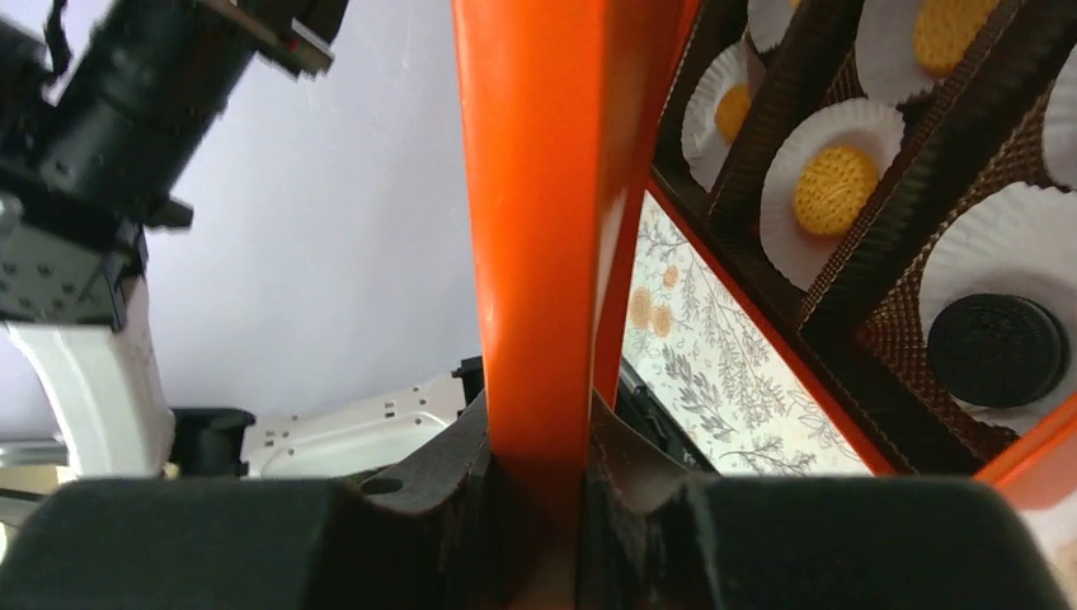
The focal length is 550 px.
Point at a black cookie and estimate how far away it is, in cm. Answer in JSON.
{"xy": [996, 337], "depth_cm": 22.1}
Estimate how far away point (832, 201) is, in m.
0.301
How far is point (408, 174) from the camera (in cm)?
69.0
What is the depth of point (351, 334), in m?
0.756
